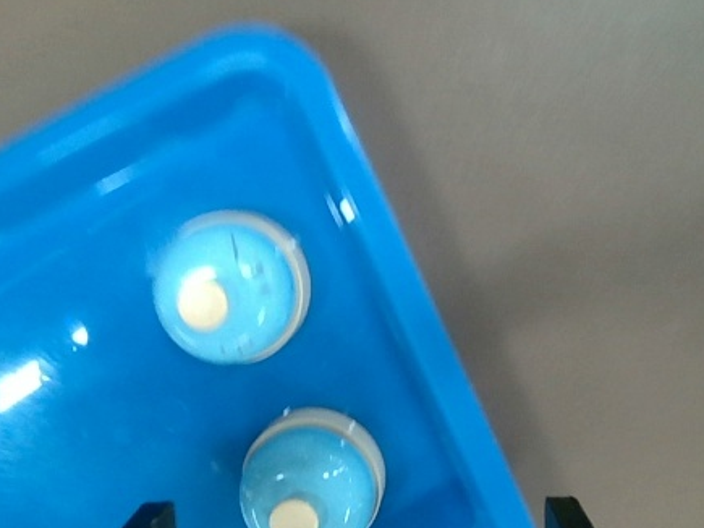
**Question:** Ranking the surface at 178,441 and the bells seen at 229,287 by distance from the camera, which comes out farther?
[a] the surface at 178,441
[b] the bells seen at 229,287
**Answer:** a

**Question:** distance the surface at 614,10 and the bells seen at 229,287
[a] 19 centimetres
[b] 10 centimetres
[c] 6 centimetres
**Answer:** a

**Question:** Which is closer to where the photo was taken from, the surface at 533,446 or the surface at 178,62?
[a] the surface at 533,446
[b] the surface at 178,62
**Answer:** b

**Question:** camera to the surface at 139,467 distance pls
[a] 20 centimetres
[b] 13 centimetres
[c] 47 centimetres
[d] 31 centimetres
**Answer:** d

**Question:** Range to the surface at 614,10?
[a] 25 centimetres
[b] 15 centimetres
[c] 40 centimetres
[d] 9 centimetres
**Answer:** a

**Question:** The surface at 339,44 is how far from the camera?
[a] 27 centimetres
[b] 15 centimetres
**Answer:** a

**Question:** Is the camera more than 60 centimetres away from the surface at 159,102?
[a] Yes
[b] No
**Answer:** b

